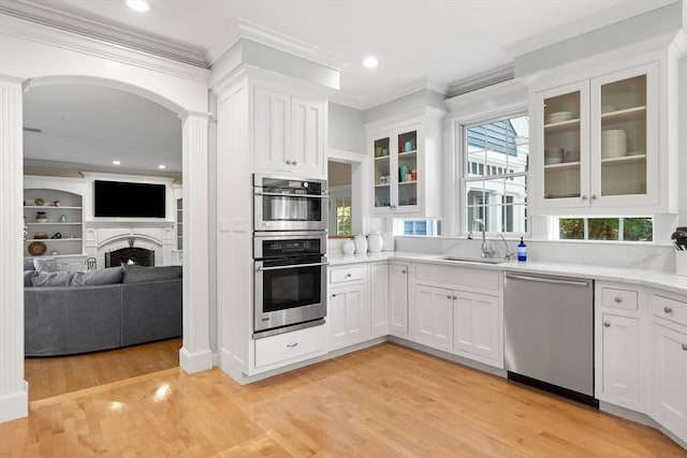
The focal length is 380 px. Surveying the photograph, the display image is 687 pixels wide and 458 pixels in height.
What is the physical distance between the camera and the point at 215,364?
11.3 feet

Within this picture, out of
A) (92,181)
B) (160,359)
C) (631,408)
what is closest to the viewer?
(631,408)

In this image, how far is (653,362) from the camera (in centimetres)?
234

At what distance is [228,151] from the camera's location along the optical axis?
329 centimetres

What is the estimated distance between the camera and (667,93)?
2.52 metres

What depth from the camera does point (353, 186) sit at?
4.73 meters

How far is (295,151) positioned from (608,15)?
2478 mm

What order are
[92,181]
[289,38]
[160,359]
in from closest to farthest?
1. [289,38]
2. [160,359]
3. [92,181]

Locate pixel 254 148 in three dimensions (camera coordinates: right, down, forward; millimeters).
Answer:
(-700, -636, 3018)

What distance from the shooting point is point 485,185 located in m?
4.02

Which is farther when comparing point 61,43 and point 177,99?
point 177,99

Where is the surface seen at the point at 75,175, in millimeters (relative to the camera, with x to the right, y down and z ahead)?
(-5674, -1137, 8094)

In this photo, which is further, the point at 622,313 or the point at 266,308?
the point at 266,308

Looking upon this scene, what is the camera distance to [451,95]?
4.15 meters

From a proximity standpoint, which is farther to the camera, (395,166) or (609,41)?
(395,166)

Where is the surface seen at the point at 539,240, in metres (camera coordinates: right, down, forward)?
(1.76, 0.11, 3.44)

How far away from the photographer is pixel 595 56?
279 cm

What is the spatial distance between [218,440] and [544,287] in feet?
8.06

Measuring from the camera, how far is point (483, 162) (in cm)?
409

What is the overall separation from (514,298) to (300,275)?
5.76ft

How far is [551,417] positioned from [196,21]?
3708 mm

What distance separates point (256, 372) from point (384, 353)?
1358 mm

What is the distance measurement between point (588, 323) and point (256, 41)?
3182 millimetres
